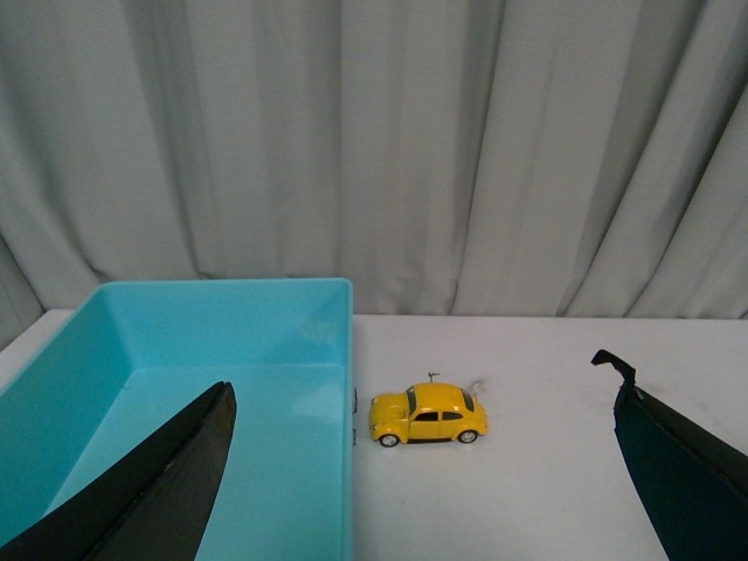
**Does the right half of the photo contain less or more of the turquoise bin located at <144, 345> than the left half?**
less

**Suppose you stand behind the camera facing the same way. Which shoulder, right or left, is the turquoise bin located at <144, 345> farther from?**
right

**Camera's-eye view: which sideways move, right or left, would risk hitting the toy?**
right

